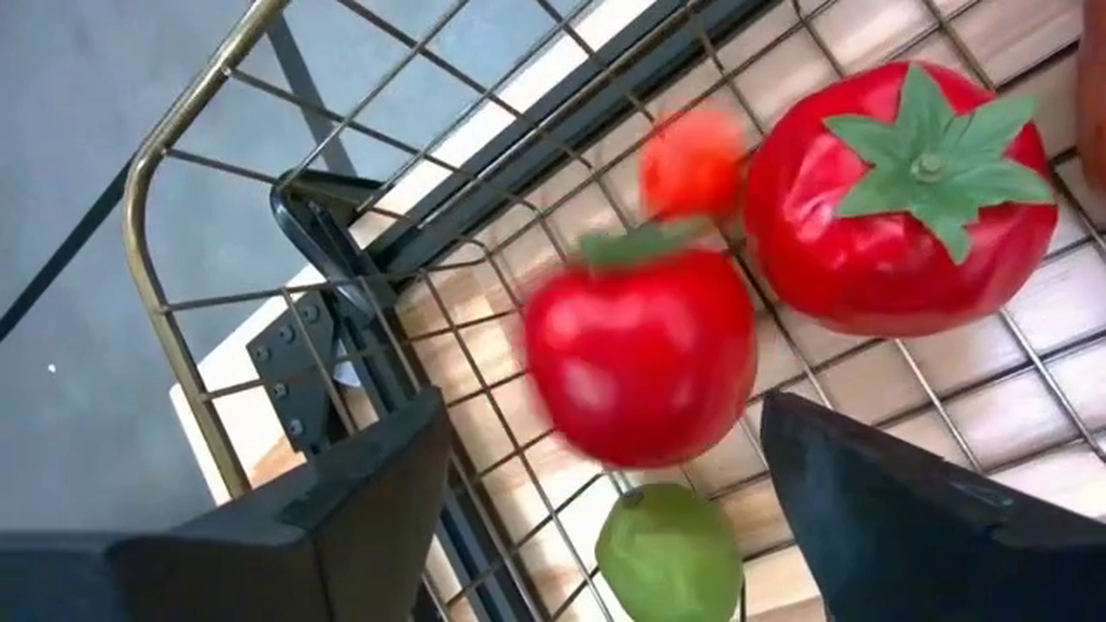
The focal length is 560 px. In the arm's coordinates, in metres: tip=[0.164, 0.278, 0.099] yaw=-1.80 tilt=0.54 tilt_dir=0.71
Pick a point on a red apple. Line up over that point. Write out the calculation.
Red apple: pixel (640, 353)
Spot straight below the gripper: (665, 383)
Offset right in the picture ~ -0.007 m
Offset up in the picture ~ 0.008 m
Picture right, in the arm's axes = (cos(yaw), sin(yaw)) = (cos(-1.80), sin(-1.80)) = (-0.227, -0.974)
Picture up, in the arm's axes = (-sin(yaw), cos(yaw)) = (0.974, -0.227)
Move = offset right * picture right + offset up * picture up = -0.007 * (-0.227, -0.974) + 0.008 * (0.974, -0.227) = (0.009, 0.005) m
Target = tip + move = (0.164, 0.278) + (0.009, 0.005) = (0.173, 0.283) m
Distance to move = sqrt(0.009**2 + 0.005**2) = 0.010 m
Already lined up (within 0.02 m)? 0.010 < 0.02, so yes
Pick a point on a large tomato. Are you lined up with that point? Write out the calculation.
Large tomato: pixel (899, 197)
Spot straight below the gripper: (665, 383)
Offset right in the picture ~ 0.051 m
Offset up in the picture ~ 0.044 m
Picture right, in the arm's axes = (cos(yaw), sin(yaw)) = (cos(-1.80), sin(-1.80)) = (-0.227, -0.974)
Picture up, in the arm's axes = (-sin(yaw), cos(yaw)) = (0.974, -0.227)
Move = offset right * picture right + offset up * picture up = 0.051 * (-0.227, -0.974) + 0.044 * (0.974, -0.227) = (0.031, -0.060) m
Target = tip + move = (0.164, 0.278) + (0.031, -0.060) = (0.195, 0.218) m
Distance to move = sqrt(0.031**2 + (-0.060)**2) = 0.068 m
Lined up (within 0.02 m)? 0.068 >= 0.02, so no
